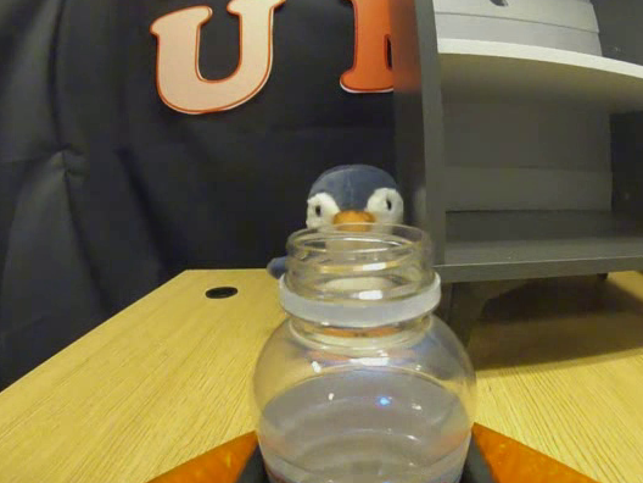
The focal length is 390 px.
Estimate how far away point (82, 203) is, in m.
0.715
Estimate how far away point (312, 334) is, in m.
0.099
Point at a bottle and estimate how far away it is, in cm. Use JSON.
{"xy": [365, 379], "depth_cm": 9.5}
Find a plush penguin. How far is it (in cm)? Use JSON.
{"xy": [354, 196], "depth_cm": 35.9}
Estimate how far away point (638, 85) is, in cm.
28.7
